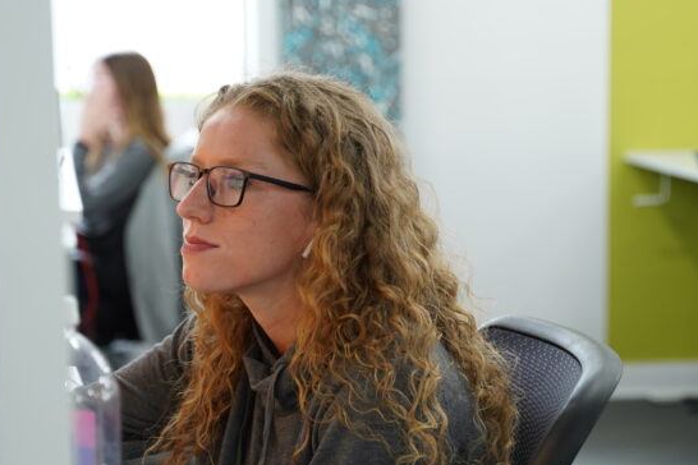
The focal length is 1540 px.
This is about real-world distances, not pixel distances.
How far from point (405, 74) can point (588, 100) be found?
64 centimetres

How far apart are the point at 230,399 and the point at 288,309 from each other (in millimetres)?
114

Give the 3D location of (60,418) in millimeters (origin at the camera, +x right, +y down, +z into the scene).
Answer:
(-126, 81, 673)

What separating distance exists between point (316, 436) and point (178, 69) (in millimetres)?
4395

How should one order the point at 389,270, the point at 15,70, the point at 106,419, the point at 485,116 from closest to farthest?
the point at 15,70
the point at 106,419
the point at 389,270
the point at 485,116

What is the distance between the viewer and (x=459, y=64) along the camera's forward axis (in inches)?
206

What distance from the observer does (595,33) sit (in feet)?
17.3

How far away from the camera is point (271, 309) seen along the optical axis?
1.54 meters

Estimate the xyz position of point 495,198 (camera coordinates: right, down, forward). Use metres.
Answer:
(0.51, -0.12, 5.30)

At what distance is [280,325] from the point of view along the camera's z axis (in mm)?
1535

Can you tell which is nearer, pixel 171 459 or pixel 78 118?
pixel 171 459

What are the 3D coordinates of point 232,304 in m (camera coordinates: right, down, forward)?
(-0.12, 0.08, 1.62)

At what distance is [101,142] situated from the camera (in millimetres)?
4482

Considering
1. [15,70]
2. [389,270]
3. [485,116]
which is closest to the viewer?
[15,70]

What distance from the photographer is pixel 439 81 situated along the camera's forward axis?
5240 millimetres

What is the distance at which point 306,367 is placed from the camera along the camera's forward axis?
4.71ft

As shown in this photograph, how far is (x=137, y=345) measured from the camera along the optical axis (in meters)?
4.63

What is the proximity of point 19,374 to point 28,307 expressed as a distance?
3 centimetres

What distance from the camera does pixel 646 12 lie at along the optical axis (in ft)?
17.3

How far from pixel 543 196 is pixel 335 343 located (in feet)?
13.0

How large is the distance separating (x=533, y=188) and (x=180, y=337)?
3720 mm

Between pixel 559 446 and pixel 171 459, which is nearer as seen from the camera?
pixel 559 446

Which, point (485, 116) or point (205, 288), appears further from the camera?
point (485, 116)
